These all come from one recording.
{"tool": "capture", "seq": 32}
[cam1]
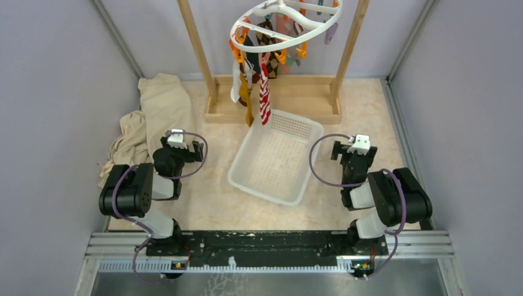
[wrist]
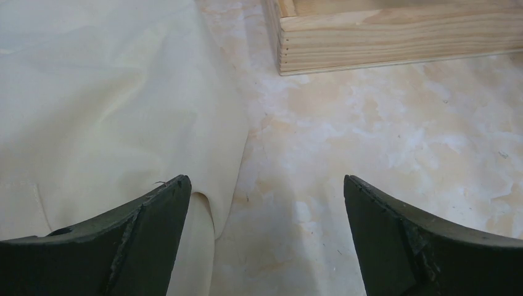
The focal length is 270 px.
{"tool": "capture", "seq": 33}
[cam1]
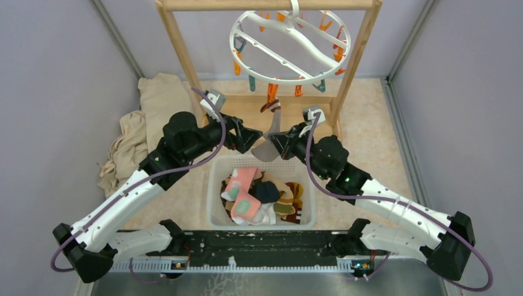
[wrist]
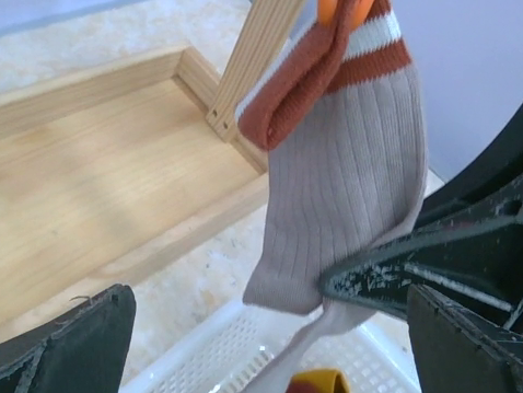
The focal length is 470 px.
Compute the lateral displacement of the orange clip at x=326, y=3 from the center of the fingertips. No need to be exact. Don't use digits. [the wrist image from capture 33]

Sixteen millimetres right

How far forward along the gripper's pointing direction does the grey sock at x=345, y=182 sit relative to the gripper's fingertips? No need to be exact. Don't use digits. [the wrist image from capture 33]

Fifty-two millimetres

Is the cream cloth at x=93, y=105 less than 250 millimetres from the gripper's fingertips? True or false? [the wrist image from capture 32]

True

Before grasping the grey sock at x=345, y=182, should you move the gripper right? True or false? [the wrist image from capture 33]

True

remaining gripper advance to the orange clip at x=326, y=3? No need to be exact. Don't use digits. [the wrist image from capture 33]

Fifty-six millimetres

